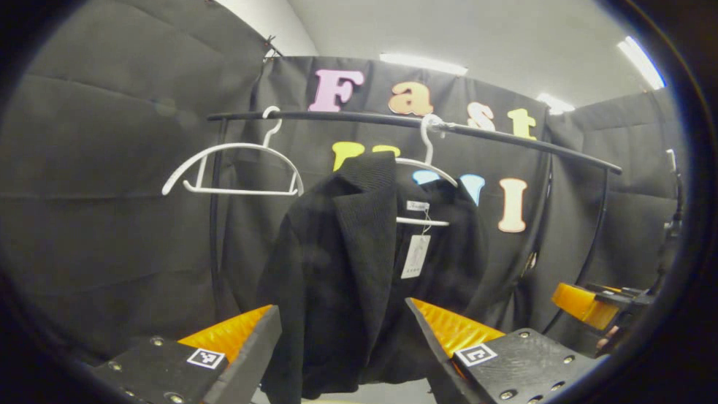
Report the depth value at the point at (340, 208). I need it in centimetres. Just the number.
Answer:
23.9
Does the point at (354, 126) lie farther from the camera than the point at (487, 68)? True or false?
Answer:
False.
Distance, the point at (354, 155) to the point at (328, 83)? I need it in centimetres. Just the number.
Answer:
48.9
